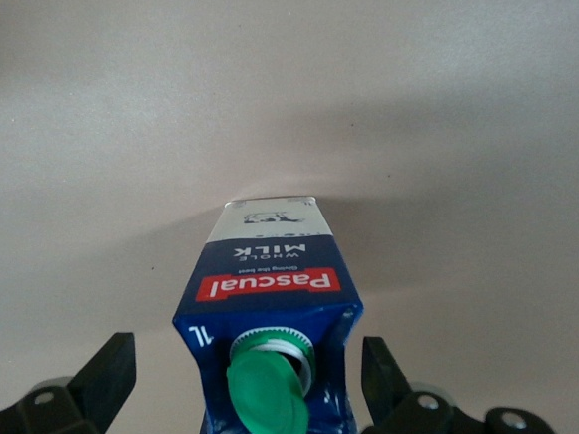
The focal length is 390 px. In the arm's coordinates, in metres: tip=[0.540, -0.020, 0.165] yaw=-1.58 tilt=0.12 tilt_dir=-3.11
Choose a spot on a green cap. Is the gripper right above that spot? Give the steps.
Green cap: pixel (265, 387)
Spot straight below the gripper: (249, 358)
Error right in the image ≈ 0.008 m
Error up in the image ≈ 0.014 m, ignoring height (the point only appears below the landing spot because of the viewpoint)
Image right, in the arm's axes = (cos(yaw), sin(yaw)) = (cos(-1.58), sin(-1.58)) = (-0.009, -1.000)
Image up, in the arm's axes = (-sin(yaw), cos(yaw)) = (1.000, -0.009)
Move = error right × image right + error up × image up = 0.008 × (-0.009, -1.000) + 0.014 × (1.000, -0.009) = (0.014, -0.008) m
New position = tip + move = (0.540, -0.020) + (0.014, -0.008) = (0.554, -0.028) m
Length of the move = √(0.014² + (-0.008)²) = 0.016 m
Lined up (within 0.02 m)? 0.016 < 0.02, so yes
